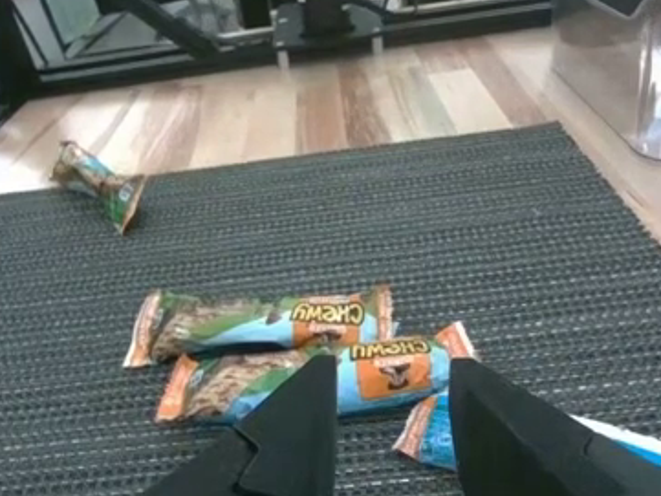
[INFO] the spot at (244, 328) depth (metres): 0.279
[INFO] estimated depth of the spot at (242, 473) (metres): 0.064
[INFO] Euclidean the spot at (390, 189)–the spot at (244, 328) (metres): 0.178
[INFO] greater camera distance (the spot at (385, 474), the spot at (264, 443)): spot at (385, 474)
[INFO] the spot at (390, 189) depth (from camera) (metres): 0.417
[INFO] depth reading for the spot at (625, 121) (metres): 0.425
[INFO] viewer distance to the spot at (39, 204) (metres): 0.479
